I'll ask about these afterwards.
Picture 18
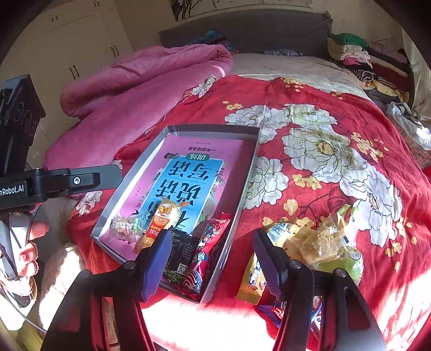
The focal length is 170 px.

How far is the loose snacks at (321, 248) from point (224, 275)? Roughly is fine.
roughly 12 centimetres
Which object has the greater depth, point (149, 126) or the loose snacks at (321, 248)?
It would be point (149, 126).
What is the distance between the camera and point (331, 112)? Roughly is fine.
It's roughly 33 centimetres from the lens.
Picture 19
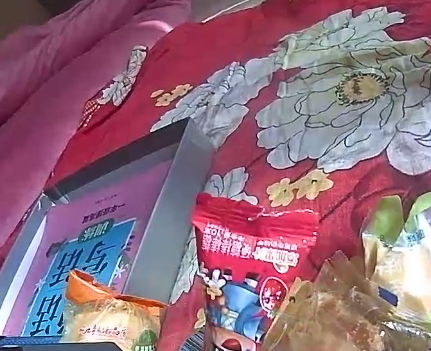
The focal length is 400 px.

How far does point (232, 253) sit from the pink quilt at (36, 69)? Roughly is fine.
Approximately 85 centimetres.
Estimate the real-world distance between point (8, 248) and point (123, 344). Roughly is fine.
That's roughly 34 centimetres.
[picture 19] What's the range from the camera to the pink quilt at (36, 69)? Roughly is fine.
The pink quilt at (36, 69) sits about 80 centimetres away.
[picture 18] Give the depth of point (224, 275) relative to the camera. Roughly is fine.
Roughly 18 centimetres from the viewpoint.
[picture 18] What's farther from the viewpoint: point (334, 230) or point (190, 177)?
Point (190, 177) is the farther one.
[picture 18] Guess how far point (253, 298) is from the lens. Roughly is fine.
About 14 centimetres.
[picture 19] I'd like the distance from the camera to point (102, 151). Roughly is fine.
48 centimetres, roughly.
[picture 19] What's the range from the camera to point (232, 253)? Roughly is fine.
Around 11 centimetres.
